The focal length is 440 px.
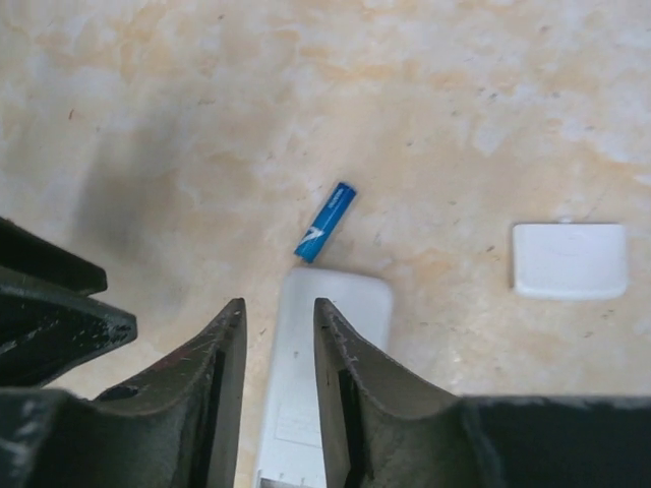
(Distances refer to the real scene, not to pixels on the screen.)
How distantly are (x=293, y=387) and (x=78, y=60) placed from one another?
208mm

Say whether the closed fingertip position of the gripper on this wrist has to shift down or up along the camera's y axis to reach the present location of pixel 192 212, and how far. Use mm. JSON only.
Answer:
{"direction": "up", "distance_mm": 38}

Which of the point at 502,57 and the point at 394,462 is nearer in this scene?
the point at 394,462

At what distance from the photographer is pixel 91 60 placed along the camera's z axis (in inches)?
9.02

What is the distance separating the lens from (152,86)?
22.7 cm

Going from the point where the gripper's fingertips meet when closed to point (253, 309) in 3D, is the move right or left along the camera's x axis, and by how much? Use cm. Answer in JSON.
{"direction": "left", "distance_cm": 2.2}

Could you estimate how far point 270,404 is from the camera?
8.25 inches

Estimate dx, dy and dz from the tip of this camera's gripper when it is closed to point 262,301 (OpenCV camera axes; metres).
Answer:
(-0.017, 0.008, 0.077)

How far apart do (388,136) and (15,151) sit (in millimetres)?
204

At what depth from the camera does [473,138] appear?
0.219 metres

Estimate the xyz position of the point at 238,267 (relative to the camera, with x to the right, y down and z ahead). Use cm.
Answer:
(-4.5, 1.2, 22.6)

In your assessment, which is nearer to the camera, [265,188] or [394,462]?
[394,462]

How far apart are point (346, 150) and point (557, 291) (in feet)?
0.392

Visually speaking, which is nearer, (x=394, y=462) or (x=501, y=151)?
(x=394, y=462)

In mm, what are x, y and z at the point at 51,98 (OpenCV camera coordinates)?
(-151, -81, 230)

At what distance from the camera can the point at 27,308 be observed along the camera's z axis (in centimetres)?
14.4

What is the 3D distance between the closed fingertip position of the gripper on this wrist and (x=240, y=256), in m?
0.084

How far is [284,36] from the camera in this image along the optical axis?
8.79 inches

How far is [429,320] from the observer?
0.725 ft

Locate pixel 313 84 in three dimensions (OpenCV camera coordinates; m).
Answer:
(-0.006, -0.080, 0.223)

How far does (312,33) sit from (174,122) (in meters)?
0.085

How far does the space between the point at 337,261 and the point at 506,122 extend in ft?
0.346

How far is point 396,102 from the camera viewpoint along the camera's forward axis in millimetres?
221

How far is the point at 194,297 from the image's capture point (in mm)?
227

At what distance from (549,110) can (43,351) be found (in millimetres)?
243
